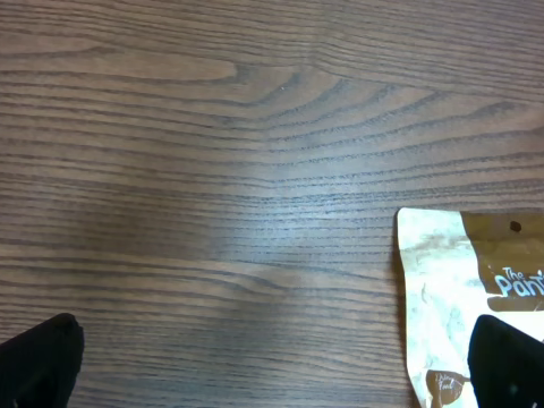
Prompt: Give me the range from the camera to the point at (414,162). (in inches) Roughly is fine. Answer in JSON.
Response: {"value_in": 9}

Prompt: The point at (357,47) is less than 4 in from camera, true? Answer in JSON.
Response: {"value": false}

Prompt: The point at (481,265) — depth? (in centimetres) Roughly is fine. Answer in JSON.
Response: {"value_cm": 23}

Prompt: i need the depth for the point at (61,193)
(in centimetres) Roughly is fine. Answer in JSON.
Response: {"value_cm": 22}

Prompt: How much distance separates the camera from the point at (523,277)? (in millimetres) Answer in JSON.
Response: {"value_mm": 225}

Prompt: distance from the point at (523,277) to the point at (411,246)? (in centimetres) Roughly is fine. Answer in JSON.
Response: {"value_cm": 7}

